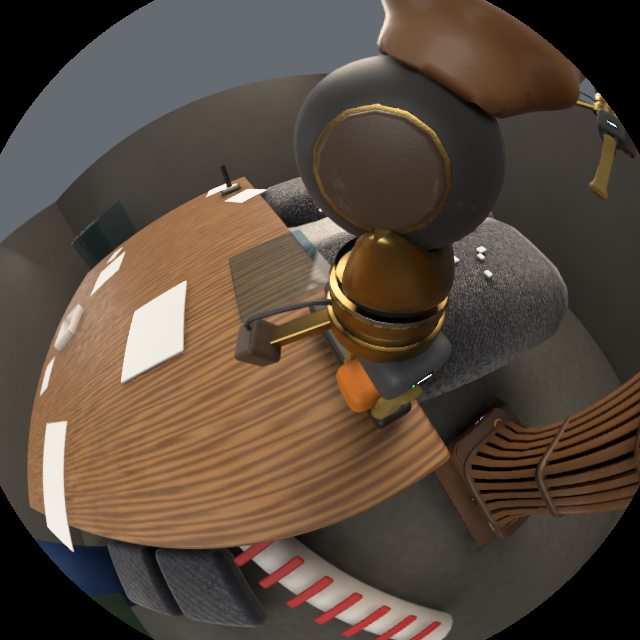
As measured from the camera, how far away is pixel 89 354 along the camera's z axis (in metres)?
0.445

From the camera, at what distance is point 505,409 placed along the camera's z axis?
2.133 ft

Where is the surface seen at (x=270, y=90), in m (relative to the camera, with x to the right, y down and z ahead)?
(-0.632, -2.931, 1.598)

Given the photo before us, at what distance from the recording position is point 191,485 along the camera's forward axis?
223mm

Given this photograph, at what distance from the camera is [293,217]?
31.86 inches

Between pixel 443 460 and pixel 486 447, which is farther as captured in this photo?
pixel 486 447

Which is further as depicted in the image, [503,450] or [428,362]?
[503,450]

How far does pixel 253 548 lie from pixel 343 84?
0.954 m

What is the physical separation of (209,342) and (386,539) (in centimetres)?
99.3

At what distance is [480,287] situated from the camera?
42.3 cm

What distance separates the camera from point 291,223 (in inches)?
32.09

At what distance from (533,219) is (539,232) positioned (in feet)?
0.387

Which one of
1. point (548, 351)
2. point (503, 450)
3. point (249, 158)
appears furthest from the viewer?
point (249, 158)

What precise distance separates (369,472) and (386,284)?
26.1 cm

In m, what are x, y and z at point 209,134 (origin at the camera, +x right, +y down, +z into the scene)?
(-1.390, -2.334, 1.766)

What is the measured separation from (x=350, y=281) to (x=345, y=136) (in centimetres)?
4.6

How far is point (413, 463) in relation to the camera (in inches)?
8.54

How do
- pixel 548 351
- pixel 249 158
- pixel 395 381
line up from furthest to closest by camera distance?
pixel 249 158, pixel 548 351, pixel 395 381

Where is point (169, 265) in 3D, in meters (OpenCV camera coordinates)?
(-0.548, -0.198, 0.641)

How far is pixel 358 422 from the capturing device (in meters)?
0.265

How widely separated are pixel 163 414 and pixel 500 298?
778 mm

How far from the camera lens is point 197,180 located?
214.7 centimetres
